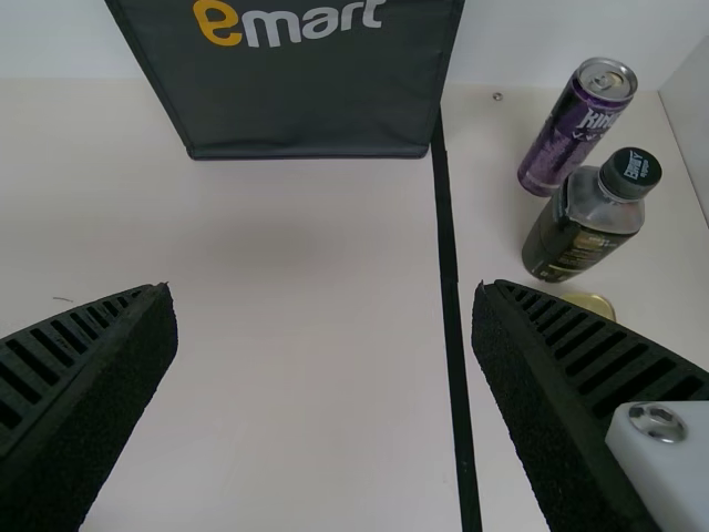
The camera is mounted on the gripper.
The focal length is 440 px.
What's the camera depth reading for the spot at (62, 213)?
Answer:
Roughly 49.7 cm.
What is the depth value of the spot at (379, 129)?
Answer:
Roughly 49.4 cm.
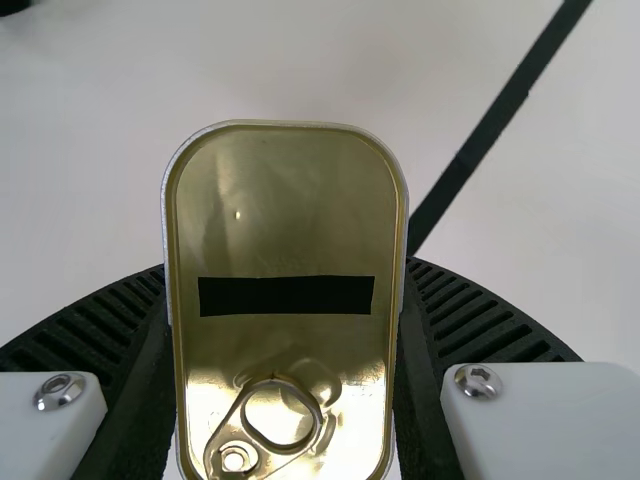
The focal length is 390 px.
What's the camera depth reading for the spot at (260, 69)?
Answer:
Roughly 27.9 cm.
What is the depth value of the spot at (32, 165)?
Answer:
Roughly 26.7 cm.
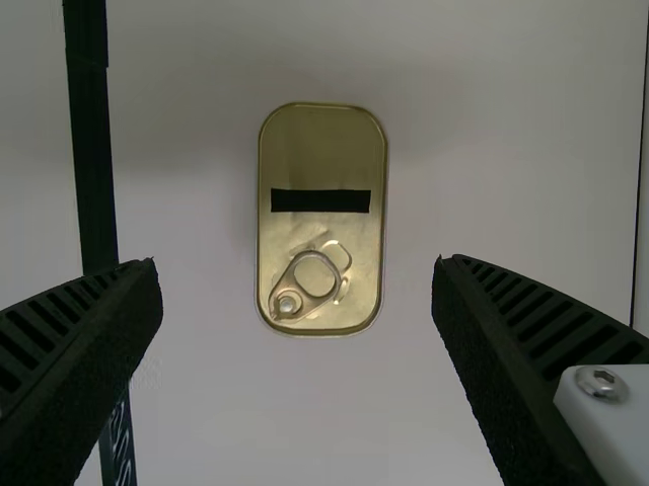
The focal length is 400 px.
What's the camera depth reading for the spot at (191, 102)?
Answer:
Roughly 20.6 cm.
What is the depth value of the spot at (258, 439)?
Answer:
Roughly 22.7 cm.
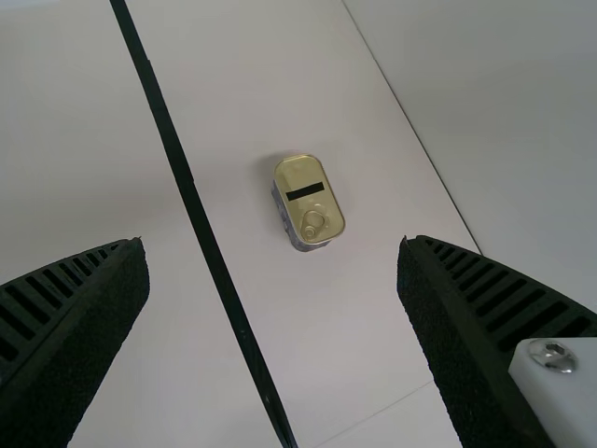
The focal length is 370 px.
What's the camera depth reading for the spot at (156, 33)?
Answer:
Roughly 47.8 cm.
What is the depth value of the spot at (11, 309)?
Answer:
Roughly 7.6 cm.
